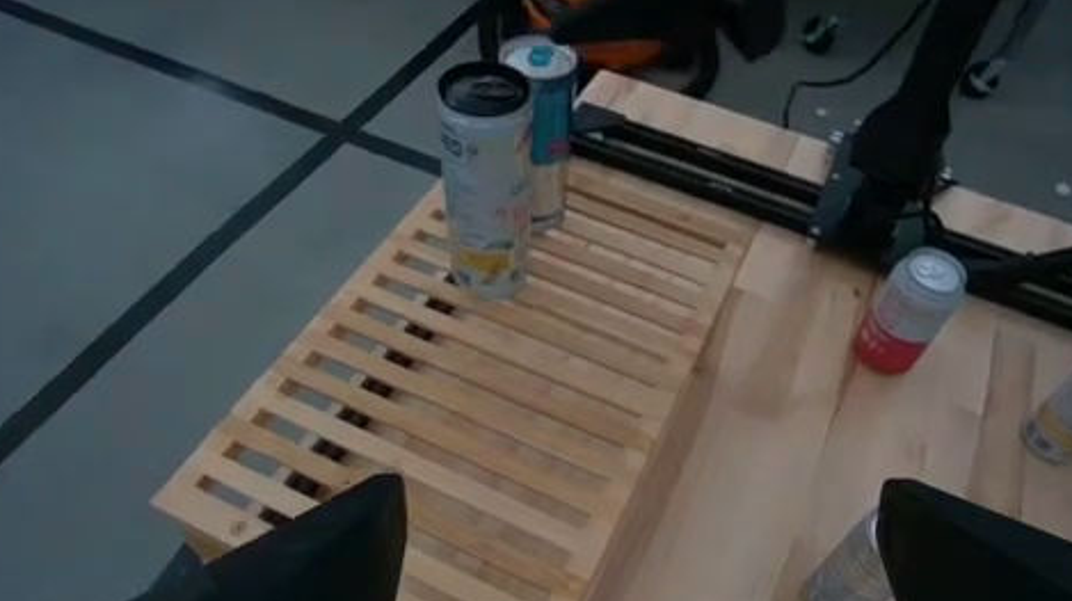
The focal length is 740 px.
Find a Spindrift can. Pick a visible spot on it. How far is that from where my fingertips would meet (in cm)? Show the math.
Where the fingertips would meet: pixel (660, 520), depth: about 11.0 cm
Spindrift can: pixel (554, 65), depth: about 49.4 cm
Forward = object depth - fingertip depth = 49.4 - 11.0 = 38.4 cm
Right of the fingertips: about -3.5 cm
Down from the fingertips: about -23.7 cm
Total distance = sqrt(forward^2 + right^2 + down^2) = sqrt(38.4^2 + (-3.5)^2 + (-23.7)^2) = 45.3 cm
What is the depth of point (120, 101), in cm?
213.2
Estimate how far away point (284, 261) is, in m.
1.835
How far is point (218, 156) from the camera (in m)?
2.039
